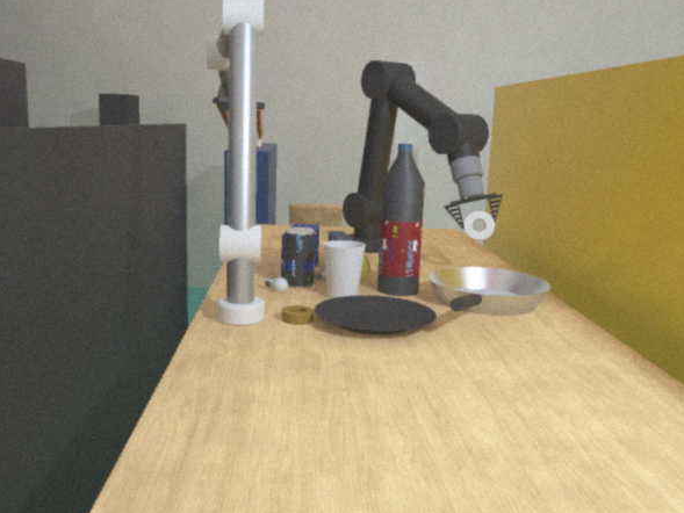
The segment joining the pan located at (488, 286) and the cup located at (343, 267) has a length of 1 ft.
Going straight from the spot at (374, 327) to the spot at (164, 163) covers 3 ft.
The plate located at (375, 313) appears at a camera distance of 4 ft.
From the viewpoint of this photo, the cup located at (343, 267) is 4 ft away.
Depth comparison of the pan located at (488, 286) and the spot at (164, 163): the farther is the spot at (164, 163).
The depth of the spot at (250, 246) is 4 ft.
